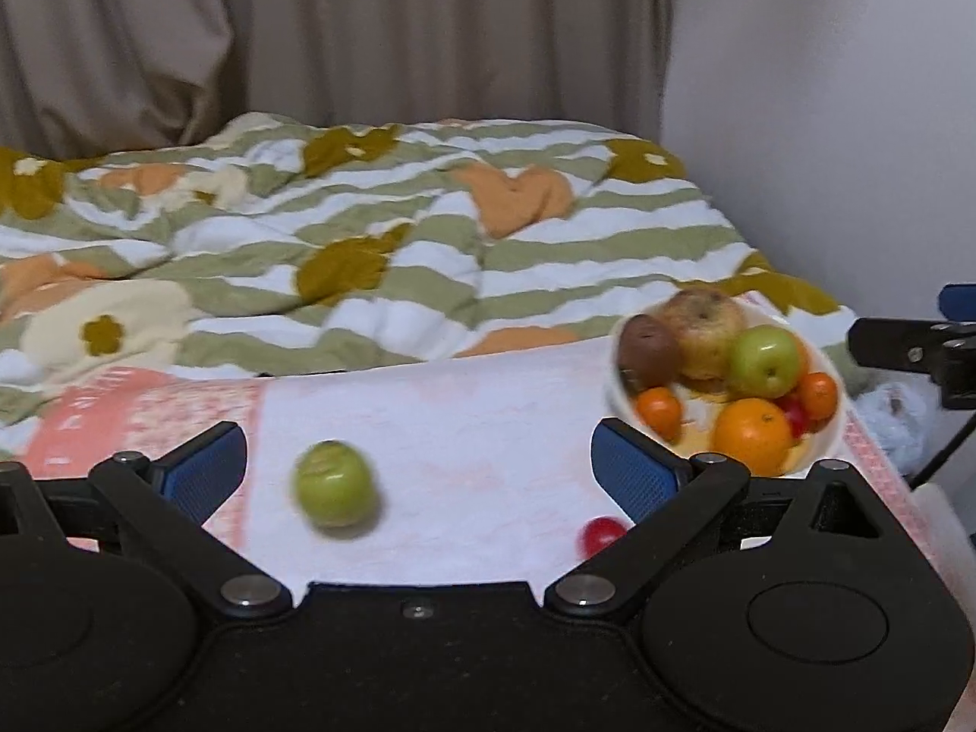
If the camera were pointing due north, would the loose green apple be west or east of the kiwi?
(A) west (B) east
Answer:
(A)
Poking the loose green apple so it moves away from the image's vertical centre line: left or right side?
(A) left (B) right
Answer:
(B)
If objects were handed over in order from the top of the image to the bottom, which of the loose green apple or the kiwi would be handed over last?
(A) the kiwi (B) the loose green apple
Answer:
(B)
